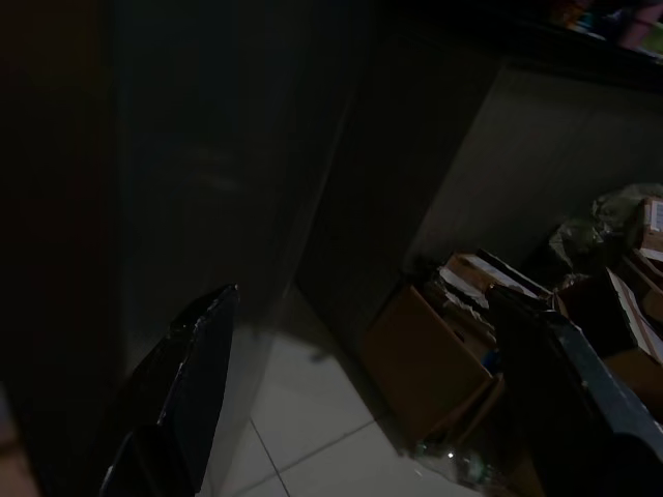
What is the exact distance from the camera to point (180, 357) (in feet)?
0.254

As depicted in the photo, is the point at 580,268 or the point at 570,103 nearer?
the point at 570,103

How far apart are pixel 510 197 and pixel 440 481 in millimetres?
651

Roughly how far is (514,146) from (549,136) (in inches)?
4.68

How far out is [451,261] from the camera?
89.3 cm

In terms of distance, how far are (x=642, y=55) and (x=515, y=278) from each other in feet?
1.769

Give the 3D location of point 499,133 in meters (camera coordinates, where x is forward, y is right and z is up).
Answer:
(0.781, 0.314, 0.218)

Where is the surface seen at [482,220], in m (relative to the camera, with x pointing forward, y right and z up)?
(0.957, 0.343, 0.066)

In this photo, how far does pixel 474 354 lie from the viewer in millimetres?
838

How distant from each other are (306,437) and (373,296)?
339 millimetres

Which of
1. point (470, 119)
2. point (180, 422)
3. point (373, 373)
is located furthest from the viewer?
point (373, 373)

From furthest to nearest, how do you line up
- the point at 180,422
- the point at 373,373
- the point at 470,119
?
the point at 373,373 > the point at 470,119 > the point at 180,422

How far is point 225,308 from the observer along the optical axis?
10.1cm

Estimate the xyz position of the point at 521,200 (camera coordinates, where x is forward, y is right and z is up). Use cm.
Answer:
(100.7, 45.7, 11.7)

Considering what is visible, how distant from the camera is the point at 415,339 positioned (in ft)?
2.906

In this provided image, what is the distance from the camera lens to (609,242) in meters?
1.139

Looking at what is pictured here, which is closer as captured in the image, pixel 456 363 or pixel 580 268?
pixel 456 363

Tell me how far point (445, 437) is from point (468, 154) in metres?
0.604

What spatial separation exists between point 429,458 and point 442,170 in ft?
2.040

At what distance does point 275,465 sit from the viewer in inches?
32.59

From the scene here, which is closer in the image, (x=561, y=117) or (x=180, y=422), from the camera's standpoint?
(x=180, y=422)

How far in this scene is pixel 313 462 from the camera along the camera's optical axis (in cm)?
85.2

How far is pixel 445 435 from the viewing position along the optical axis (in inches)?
35.57
